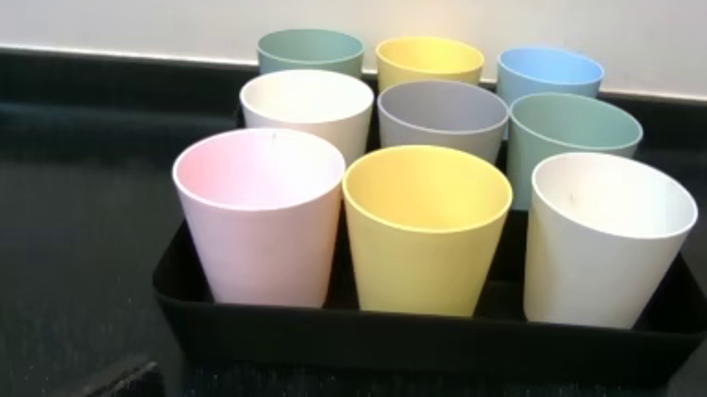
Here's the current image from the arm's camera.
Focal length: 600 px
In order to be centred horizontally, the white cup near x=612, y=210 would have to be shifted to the left.
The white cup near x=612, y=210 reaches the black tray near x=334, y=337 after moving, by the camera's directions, 13.7 cm to the left, 5.8 cm down and 3.7 cm back.
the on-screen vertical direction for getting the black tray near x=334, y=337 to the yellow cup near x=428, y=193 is up
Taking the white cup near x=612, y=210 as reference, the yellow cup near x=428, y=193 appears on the left side in the photo.
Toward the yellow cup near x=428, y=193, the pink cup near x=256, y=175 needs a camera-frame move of 8.7 cm to the right, 1.0 cm down and 0.5 cm back.
